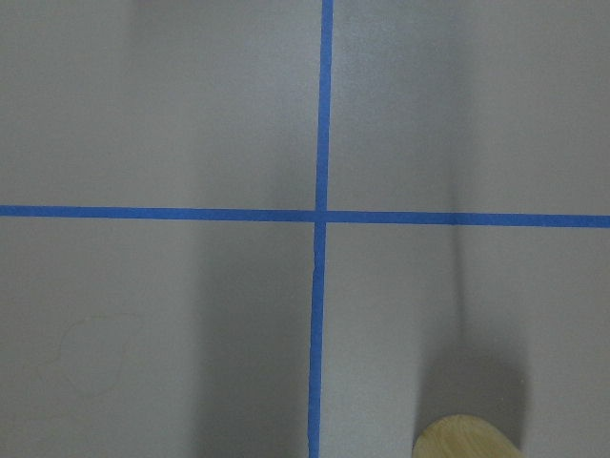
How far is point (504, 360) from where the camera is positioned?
0.352 metres

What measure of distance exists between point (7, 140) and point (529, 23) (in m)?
0.487

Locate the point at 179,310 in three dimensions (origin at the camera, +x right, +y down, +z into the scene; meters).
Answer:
(-0.110, 0.072, 0.384)

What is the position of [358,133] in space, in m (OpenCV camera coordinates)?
(0.046, -0.082, 0.382)

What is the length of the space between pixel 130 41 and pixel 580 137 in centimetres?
40.8

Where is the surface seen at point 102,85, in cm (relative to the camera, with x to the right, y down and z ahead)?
(-19.1, -13.3, 41.3)

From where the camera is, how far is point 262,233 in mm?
383

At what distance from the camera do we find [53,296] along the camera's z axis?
15.67 inches

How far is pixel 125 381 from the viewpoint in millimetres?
383

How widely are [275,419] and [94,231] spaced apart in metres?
0.230

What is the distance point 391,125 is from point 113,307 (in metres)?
0.291

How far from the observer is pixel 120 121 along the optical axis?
1.337 feet

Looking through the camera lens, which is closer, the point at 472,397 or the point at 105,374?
the point at 472,397

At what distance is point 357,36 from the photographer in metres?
0.391

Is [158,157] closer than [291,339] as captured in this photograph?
No

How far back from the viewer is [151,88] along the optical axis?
0.408 meters

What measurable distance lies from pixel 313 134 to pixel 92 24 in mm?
241

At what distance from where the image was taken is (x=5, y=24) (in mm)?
432

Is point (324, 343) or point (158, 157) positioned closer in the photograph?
point (324, 343)

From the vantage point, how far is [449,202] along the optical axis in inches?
14.50

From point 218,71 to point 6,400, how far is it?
0.353 meters
